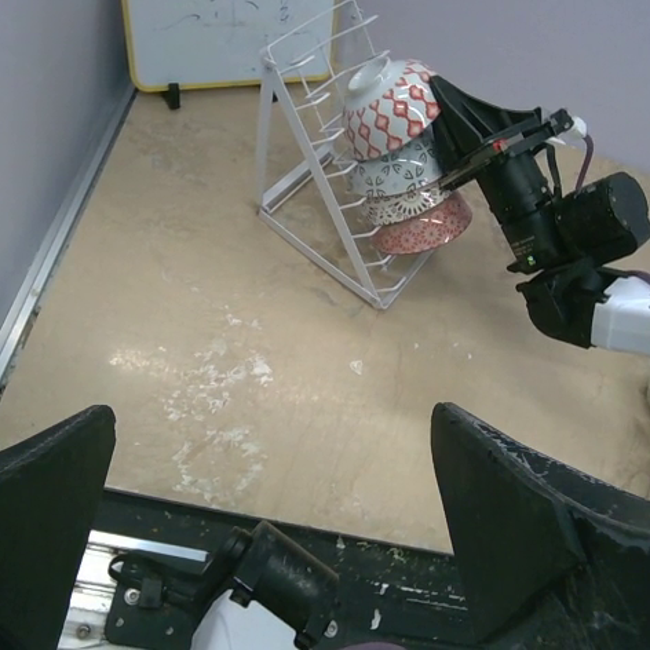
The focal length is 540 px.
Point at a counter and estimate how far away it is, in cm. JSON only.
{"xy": [267, 347], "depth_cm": 58.7}
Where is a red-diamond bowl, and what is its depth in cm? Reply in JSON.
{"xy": [389, 102], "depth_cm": 50.1}
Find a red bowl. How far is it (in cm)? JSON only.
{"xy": [420, 232], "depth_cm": 57.1}
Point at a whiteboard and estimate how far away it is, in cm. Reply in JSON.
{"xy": [226, 28], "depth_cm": 69.0}
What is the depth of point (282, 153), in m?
0.727
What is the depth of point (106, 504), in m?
0.474
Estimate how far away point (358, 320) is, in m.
0.636
